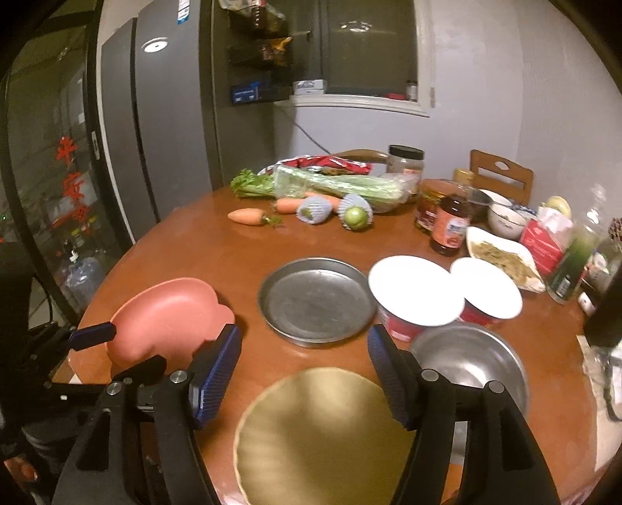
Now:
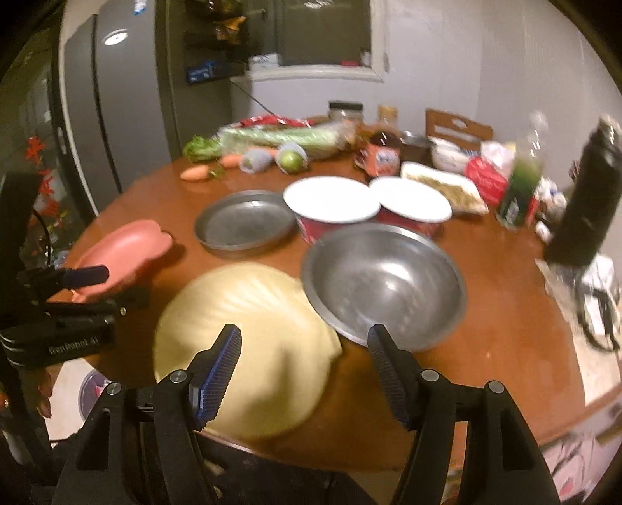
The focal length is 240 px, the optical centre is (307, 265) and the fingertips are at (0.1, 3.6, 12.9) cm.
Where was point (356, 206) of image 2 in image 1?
[443, 302]
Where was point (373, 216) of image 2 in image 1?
[459, 316]
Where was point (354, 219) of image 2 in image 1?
[444, 322]
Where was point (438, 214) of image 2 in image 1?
[513, 309]
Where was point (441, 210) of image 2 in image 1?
[513, 301]
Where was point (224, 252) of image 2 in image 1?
[296, 341]
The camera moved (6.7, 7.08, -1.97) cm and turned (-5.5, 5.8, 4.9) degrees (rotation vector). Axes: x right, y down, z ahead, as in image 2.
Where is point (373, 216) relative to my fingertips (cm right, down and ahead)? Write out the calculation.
Match in image 1: (459, 316)
Lens distortion: too large to triangulate
Depth ≈ 26.0 cm
Right of the camera ≈ 7.5 cm
Down from the camera ≈ -5.5 cm
From the fingertips = (right, down, depth) − fingertips = (7.5, -5.5, 26.0) − (0.1, 3.6, 12.9) = (7.4, -9.1, 13.1) cm
Would the fingertips close on that exact spot? no
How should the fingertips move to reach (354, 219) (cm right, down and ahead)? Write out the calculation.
Match in image 1: (444, 322)
Lens distortion: too large to triangulate
Depth ≈ 23.4 cm
Right of the camera ≈ 4.7 cm
Down from the camera ≈ -4.6 cm
From the fingertips = (right, down, depth) − fingertips = (4.7, -4.6, 23.4) − (0.1, 3.6, 12.9) = (4.6, -8.2, 10.5) cm
Would the fingertips close on that exact spot? no
